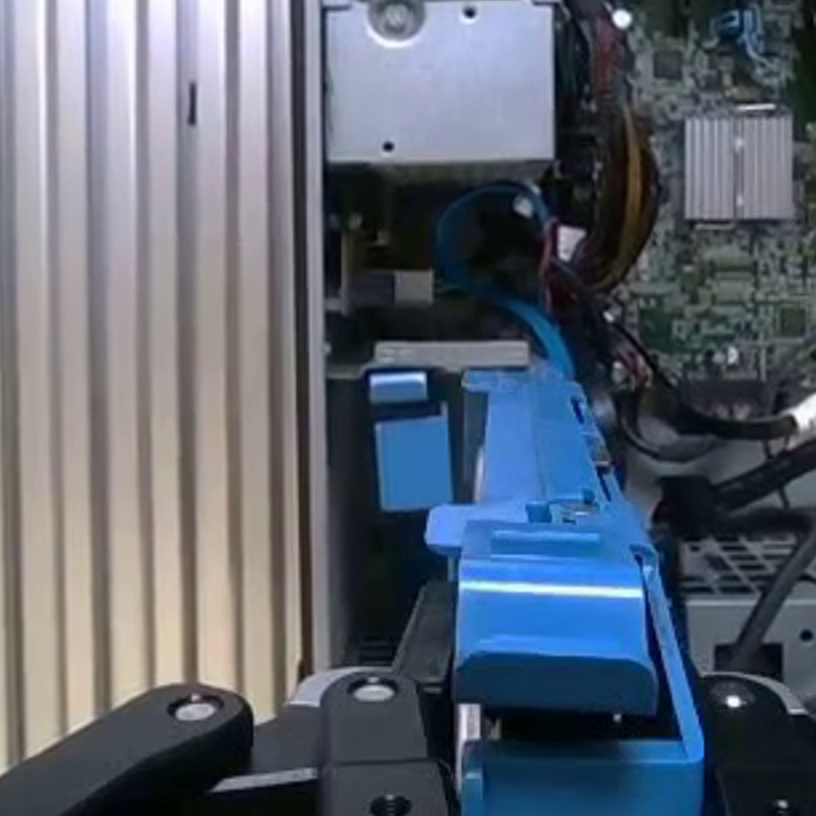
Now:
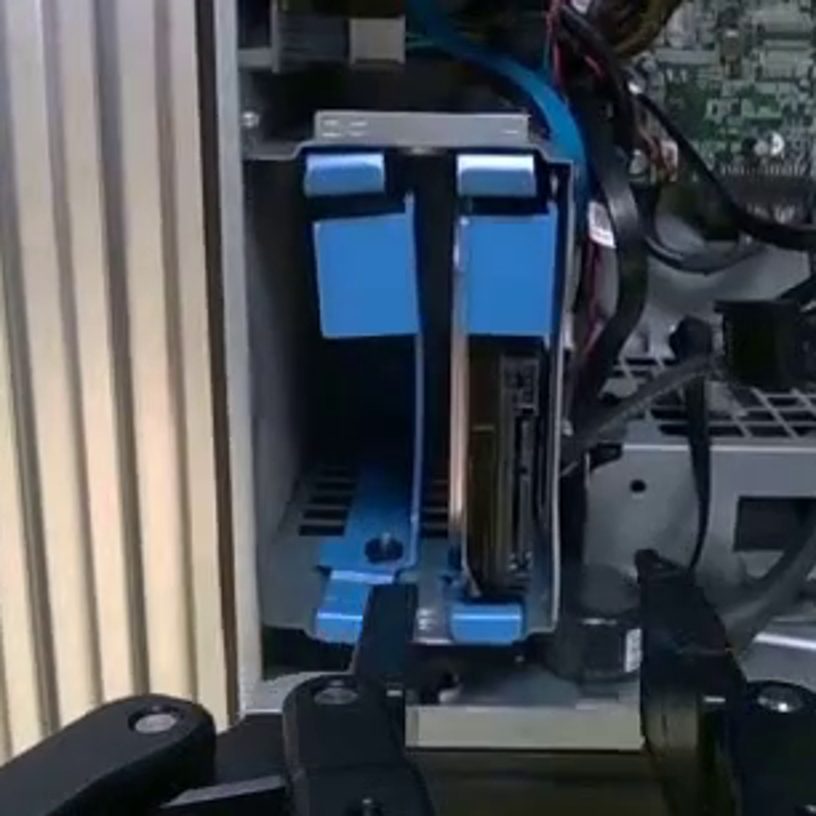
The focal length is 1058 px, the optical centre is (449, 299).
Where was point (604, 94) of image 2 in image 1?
[586, 322]
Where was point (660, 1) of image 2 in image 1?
[625, 252]
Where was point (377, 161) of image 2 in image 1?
[421, 378]
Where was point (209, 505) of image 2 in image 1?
[263, 677]
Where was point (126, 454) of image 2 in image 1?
[191, 633]
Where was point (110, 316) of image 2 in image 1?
[183, 510]
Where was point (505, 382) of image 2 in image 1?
hidden
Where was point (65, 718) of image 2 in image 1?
out of view
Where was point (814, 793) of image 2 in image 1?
on the gripper
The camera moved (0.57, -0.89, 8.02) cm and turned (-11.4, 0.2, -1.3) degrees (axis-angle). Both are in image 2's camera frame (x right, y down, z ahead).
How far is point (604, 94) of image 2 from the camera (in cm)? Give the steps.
In image 1: (586, 322)
Lens distortion: small
With the camera's turn undone = (586, 322) rotated by (11.4, -0.2, 1.3) degrees = (586, 113)
Disparity in y = 113 − 94 = 19 px
Pixels from centre = 113 − 299 = -186 px
Depth = (focal length × move down − pixels from centre × move ahead) ÷ disparity = (1058 × (-0.89) − (-186) × 8.02) ÷ 19 = (-941.62 − (-1491.72)) ÷ 19 = 550.1 ÷ 19 = 29.0 cm
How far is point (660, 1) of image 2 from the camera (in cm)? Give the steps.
In image 1: (625, 252)
Lens distortion: small
With the camera's turn undone = (625, 252) rotated by (11.4, -0.2, 1.3) degrees = (630, 41)
Disparity in y = 41 − 1 = 40 px
Pixels from centre = 41 − 299 = -258 px
Depth = (focal length × move down − pixels from centre × move ahead) ÷ disparity = (1058 × (-0.89) − (-258) × 8.02) ÷ 40 = (-941.62 − (-2069.16)) ÷ 40 = 1127.54 ÷ 40 = 28.2 cm
